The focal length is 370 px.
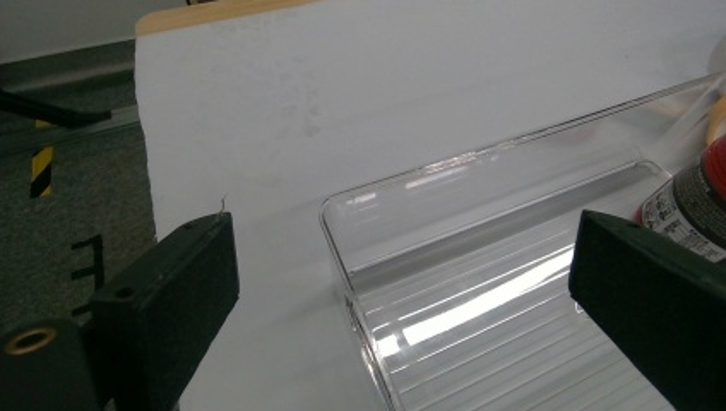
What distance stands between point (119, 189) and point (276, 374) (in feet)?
3.37

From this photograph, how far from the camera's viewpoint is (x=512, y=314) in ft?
0.68

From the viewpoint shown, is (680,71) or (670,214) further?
(680,71)

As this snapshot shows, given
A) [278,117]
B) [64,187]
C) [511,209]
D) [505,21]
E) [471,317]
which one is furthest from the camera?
[64,187]

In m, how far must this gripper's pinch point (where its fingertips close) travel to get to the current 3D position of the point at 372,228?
0.13

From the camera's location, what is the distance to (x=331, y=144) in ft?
0.92

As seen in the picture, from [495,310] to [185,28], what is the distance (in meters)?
0.38

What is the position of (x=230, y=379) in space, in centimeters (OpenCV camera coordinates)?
(-6.8, 8.8, 18.8)

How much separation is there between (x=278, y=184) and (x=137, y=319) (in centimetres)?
20.3

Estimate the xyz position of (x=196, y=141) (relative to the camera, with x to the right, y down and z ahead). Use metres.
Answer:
(-0.127, -0.049, 0.281)

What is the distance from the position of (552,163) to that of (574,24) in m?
0.21

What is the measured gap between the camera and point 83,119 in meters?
1.09

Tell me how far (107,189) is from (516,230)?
1.10m

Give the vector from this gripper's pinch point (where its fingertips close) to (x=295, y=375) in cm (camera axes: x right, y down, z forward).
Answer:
(-4.4, 8.0, 7.6)

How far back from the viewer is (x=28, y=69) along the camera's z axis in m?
1.14

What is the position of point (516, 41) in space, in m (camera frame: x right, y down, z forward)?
(0.150, -0.160, 0.361)

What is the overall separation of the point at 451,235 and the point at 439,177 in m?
0.05

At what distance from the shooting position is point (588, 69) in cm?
33.9

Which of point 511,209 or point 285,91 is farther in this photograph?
point 285,91

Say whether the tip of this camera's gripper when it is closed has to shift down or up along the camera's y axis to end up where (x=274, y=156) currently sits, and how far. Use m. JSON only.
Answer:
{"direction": "up", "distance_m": 0.043}

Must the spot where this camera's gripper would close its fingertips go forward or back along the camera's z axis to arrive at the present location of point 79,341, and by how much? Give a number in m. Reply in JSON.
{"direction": "back", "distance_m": 0.056}

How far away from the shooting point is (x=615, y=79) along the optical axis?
331 millimetres

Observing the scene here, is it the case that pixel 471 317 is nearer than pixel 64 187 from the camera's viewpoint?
Yes

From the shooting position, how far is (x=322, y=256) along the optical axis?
0.23 meters

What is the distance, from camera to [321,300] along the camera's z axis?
0.696 feet

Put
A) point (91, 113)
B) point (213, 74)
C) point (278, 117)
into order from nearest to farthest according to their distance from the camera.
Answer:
point (278, 117) → point (213, 74) → point (91, 113)

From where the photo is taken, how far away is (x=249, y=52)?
34.4 centimetres
